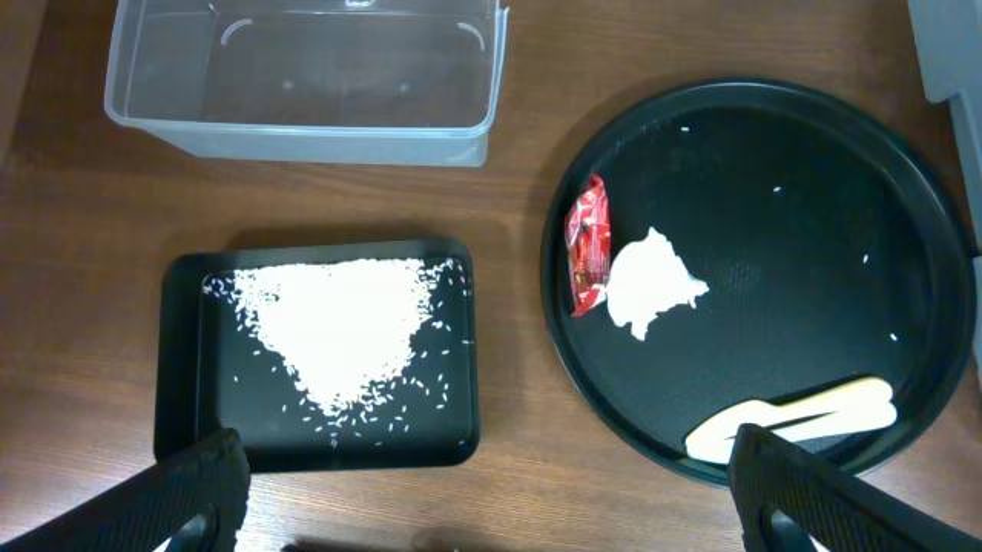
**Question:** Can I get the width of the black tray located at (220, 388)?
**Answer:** 267 mm or so.

